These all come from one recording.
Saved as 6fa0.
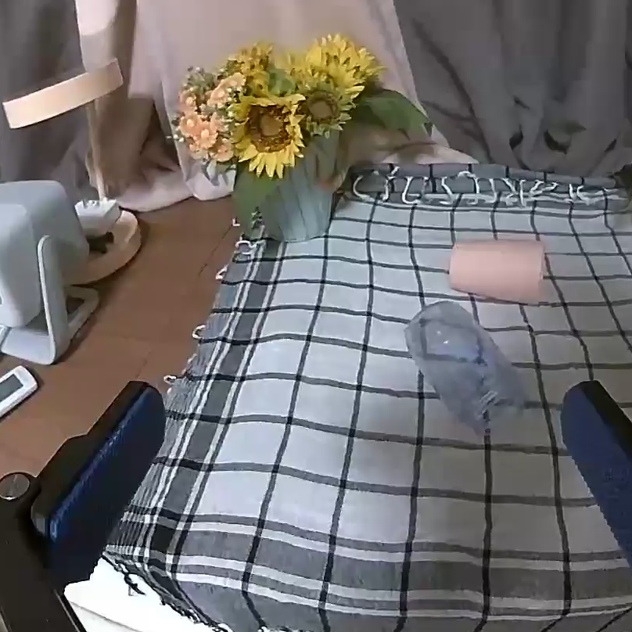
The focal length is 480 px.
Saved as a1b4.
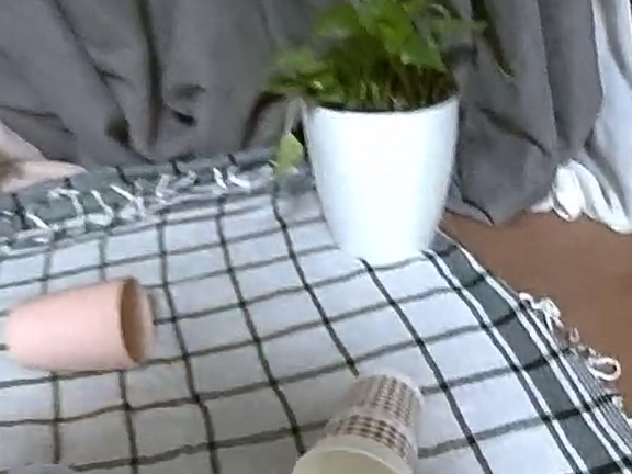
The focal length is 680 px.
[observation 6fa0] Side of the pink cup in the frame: right.
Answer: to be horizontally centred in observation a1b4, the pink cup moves right.
